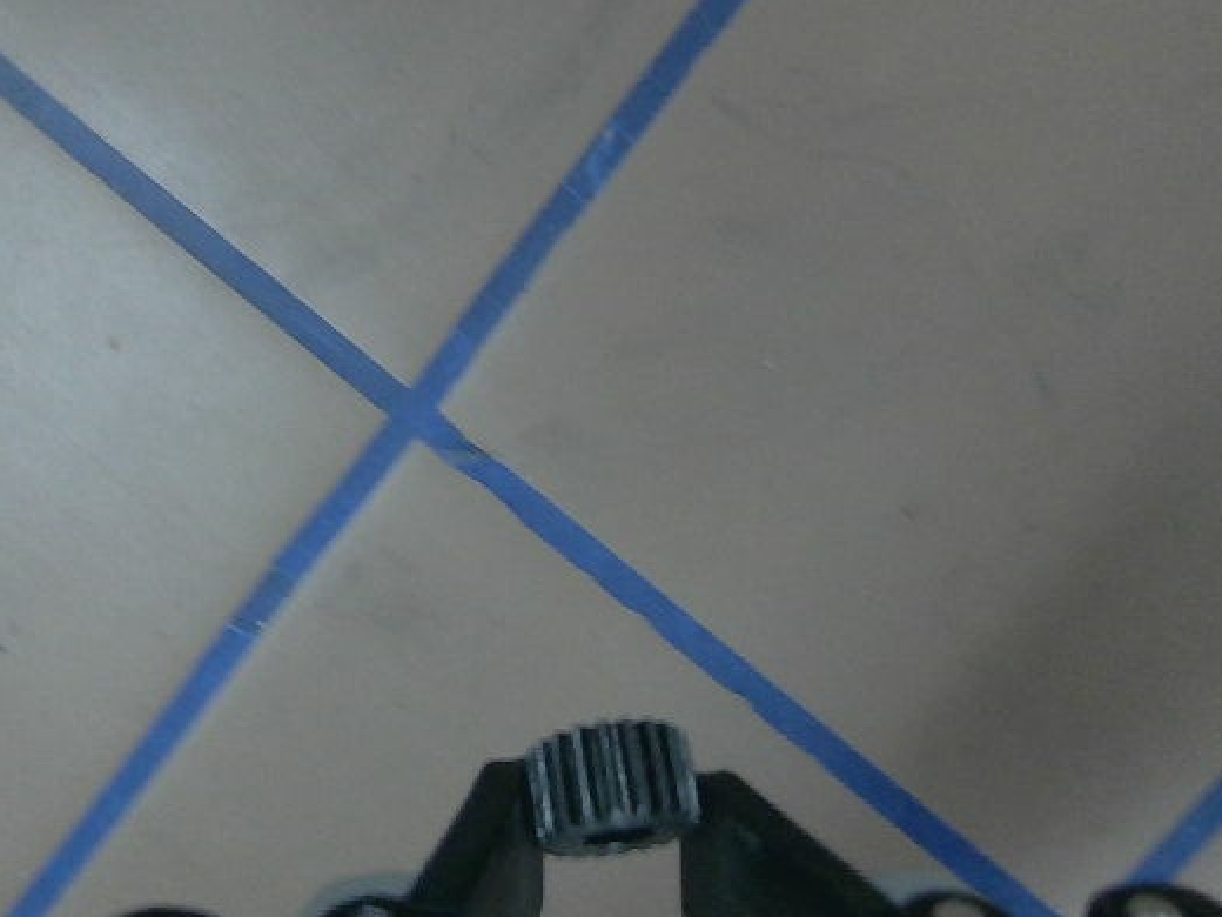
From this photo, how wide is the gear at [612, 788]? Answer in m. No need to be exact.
0.02 m, roughly.
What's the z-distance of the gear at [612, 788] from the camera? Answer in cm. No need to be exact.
Depth: 14 cm.
